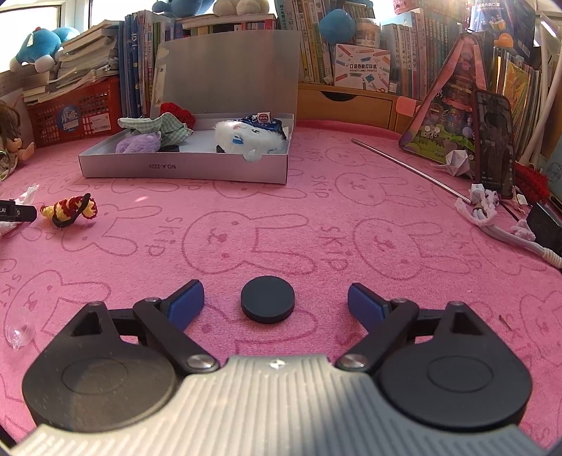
the thin metal rod near (439, 184) depth from viewpoint: 12 inches
measured depth of the box near (360, 67): 18 inches
the phone near (494, 148) or the black round disc near (266, 298) in front: The black round disc
